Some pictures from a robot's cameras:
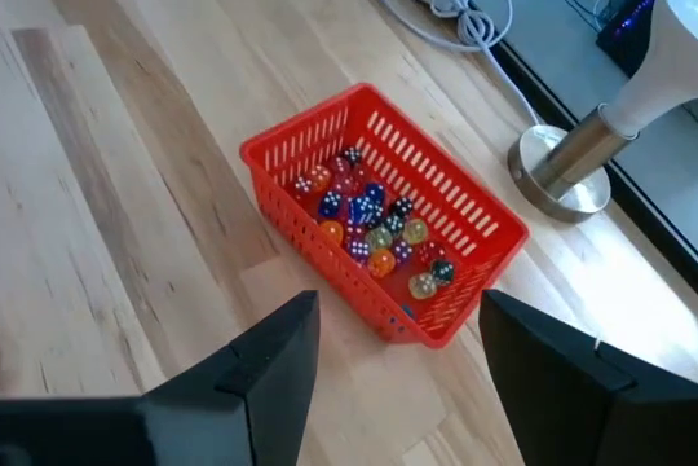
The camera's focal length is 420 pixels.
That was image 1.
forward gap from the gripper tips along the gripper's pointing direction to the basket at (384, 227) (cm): 17.4
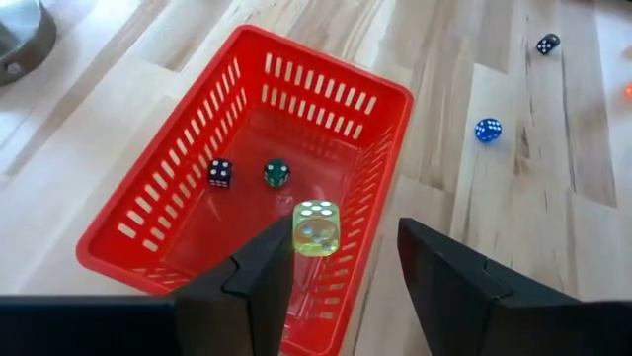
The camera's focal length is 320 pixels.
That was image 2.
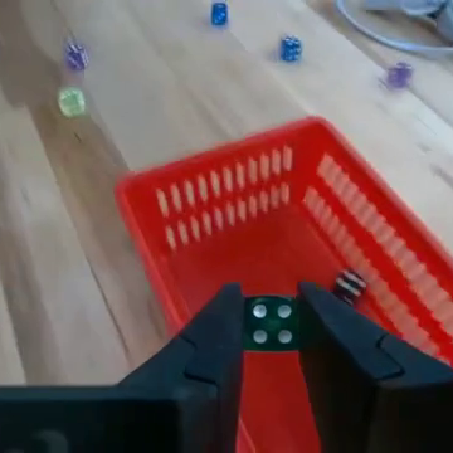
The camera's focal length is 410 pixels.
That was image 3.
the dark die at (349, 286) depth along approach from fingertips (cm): 8.4
